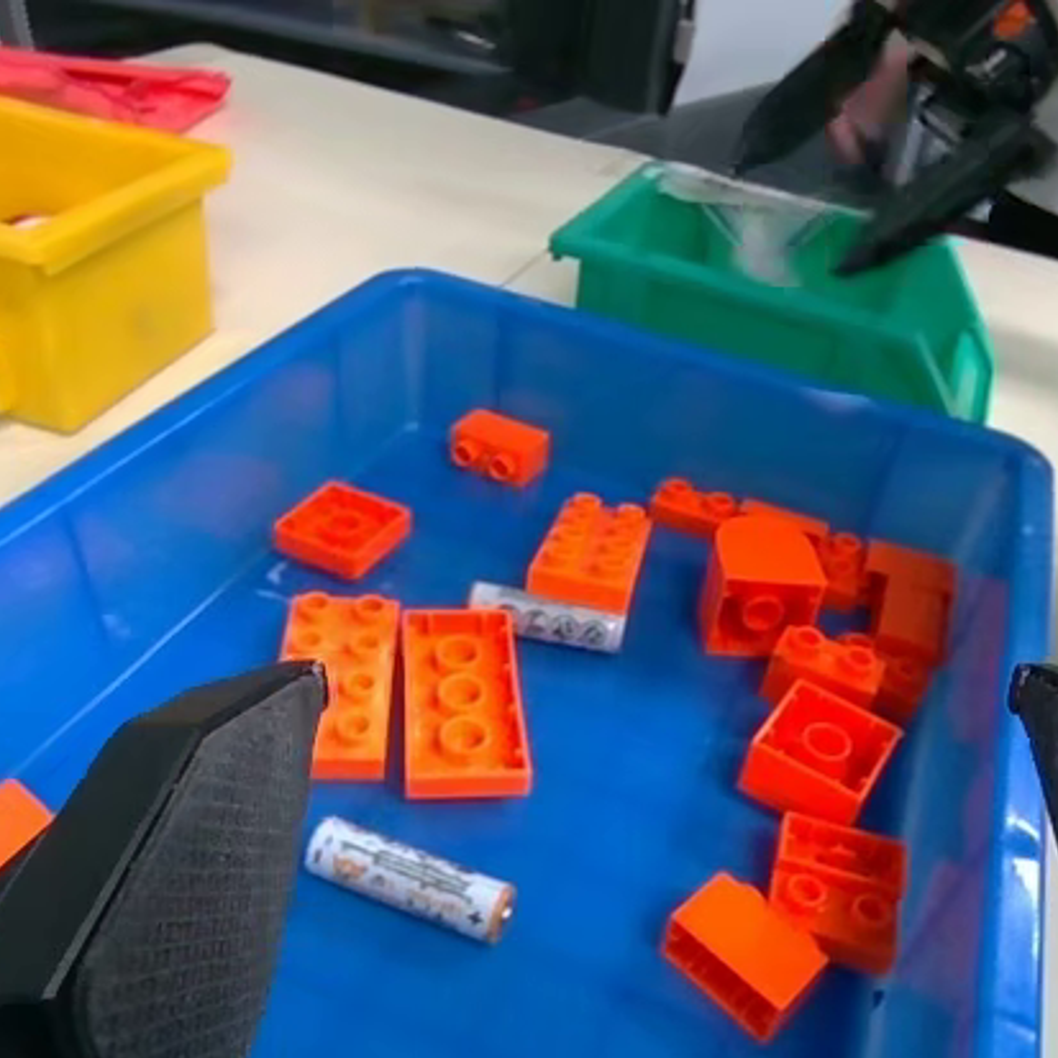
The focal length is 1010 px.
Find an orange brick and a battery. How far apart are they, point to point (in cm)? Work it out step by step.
Orange brick: pixel (349, 634), depth ~ 28.0 cm
Battery: pixel (546, 621), depth ~ 29.5 cm
Offset in the image plane ~ 5.4 cm
Depth offset = 29.5 - 28.0 = 1.5 cm
Distance = sqrt(offset in the image plane**2 + depth offset**2) = sqrt(5.4**2 + 1.5**2) = 5.6 cm
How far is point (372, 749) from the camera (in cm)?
25.2
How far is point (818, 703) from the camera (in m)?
0.271
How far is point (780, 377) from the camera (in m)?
0.339
